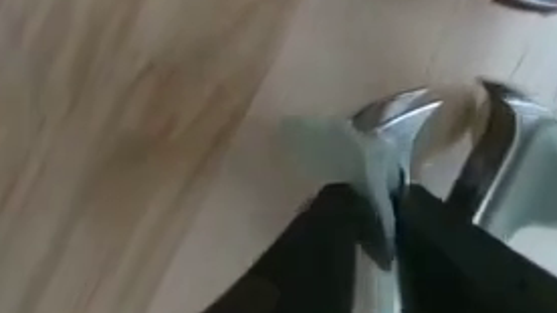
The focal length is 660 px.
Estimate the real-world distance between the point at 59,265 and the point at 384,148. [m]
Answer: Roughly 0.057 metres
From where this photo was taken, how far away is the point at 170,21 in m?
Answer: Roughly 0.109 metres
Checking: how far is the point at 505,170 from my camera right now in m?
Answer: Roughly 0.113 metres
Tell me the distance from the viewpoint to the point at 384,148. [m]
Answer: Roughly 0.102 metres
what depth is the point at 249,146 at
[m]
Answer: Roughly 0.120 metres
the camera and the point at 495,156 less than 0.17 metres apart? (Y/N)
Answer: Y
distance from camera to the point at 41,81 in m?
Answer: Roughly 0.103 metres
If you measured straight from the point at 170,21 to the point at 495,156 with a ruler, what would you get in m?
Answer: Roughly 0.061 metres
